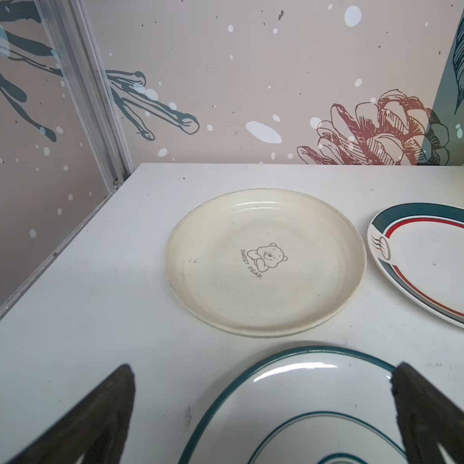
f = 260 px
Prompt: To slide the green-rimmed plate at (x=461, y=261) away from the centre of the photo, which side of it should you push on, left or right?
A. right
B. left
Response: B

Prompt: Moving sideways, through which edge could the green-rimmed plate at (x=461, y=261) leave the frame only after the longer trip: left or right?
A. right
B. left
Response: B

